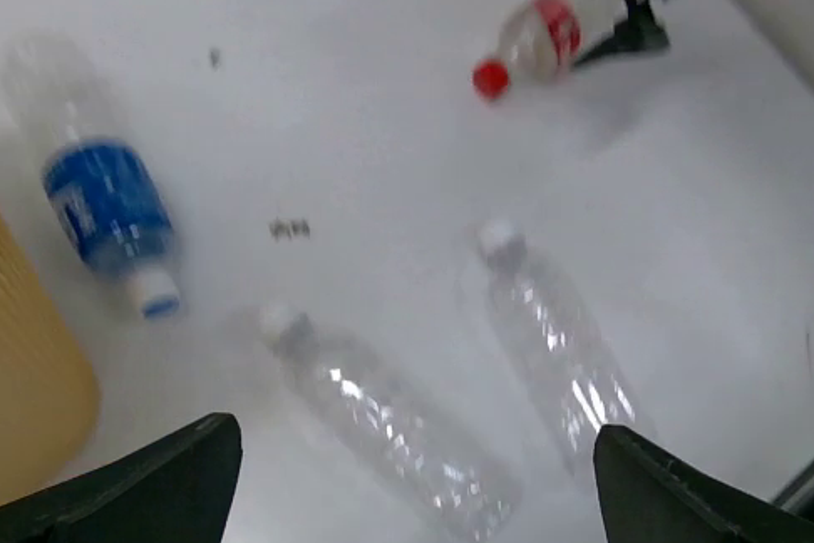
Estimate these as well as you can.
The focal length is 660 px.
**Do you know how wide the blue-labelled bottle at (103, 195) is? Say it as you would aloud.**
sixty-one millimetres

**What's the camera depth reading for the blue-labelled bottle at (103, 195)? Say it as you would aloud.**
four hundred seventeen millimetres

